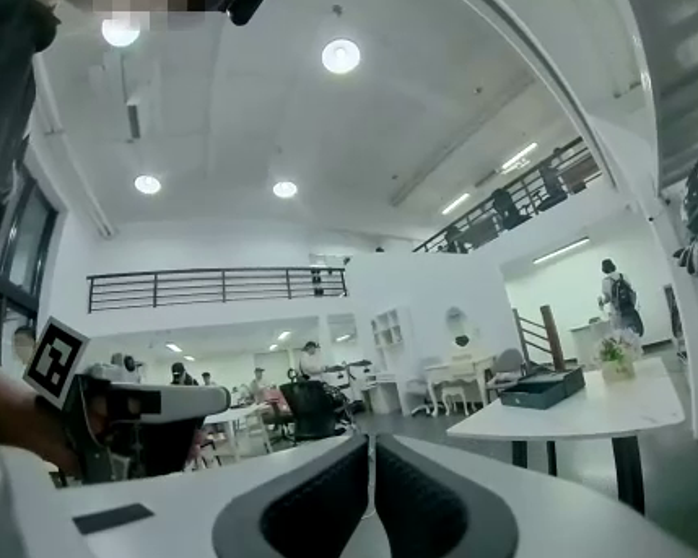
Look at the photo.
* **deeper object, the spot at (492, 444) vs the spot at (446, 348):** The spot at (446, 348)
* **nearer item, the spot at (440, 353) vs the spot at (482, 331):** The spot at (482, 331)
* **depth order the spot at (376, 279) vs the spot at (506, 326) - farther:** The spot at (376, 279)
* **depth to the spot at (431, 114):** 5.27 m
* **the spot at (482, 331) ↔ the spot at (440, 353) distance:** 0.87 m
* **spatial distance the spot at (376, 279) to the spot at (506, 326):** 3.03 m
